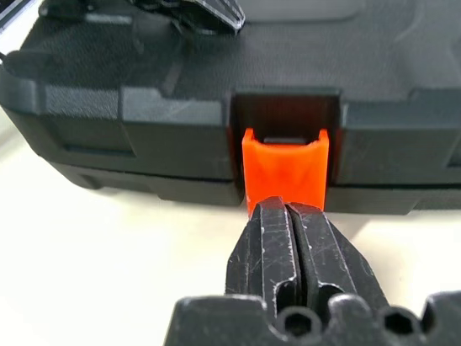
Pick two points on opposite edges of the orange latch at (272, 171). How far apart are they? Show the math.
True span ~ 2.7 cm
Opposite edges: (243, 171), (327, 171)
Span in pixels = 327 - 243 = 84 px
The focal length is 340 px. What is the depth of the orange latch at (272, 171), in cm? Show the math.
Distance = focal length * true span / span in pixels = 340 * 2.7 / 84 = 10.9 cm
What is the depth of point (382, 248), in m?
0.14
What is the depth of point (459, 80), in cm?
10.4
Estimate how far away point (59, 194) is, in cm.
16.9
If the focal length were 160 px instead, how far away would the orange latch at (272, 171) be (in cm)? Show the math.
Distance = focal length * true span / span in pixels = 160 * 2.7 / 84 = 5.1 cm
